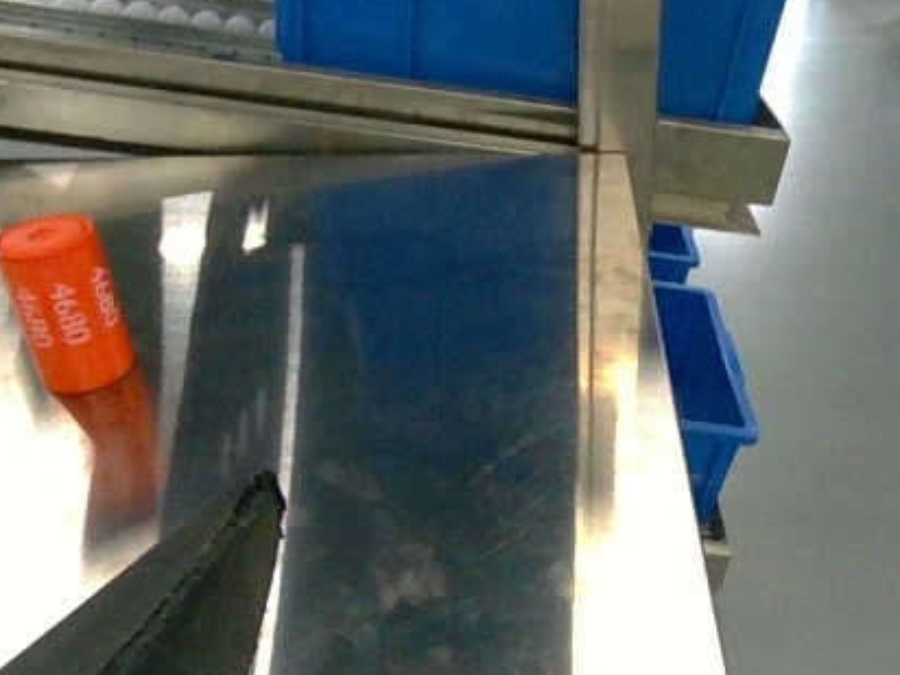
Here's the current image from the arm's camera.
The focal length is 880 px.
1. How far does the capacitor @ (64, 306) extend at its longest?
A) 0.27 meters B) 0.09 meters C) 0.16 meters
B
